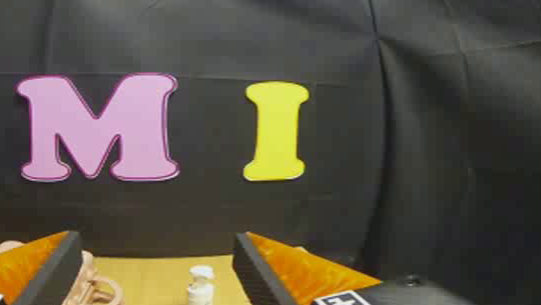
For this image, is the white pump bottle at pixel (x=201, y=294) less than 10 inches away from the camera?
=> nope
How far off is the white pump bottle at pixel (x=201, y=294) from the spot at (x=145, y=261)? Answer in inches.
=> Around 12.0 inches.
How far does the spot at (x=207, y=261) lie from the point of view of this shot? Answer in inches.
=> The spot at (x=207, y=261) sits about 28.4 inches away.
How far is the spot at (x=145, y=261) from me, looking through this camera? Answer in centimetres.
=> Maybe 65.7 centimetres.
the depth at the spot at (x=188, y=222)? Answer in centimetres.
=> Somewhere near 69.9 centimetres.
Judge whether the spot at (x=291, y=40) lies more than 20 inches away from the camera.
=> yep
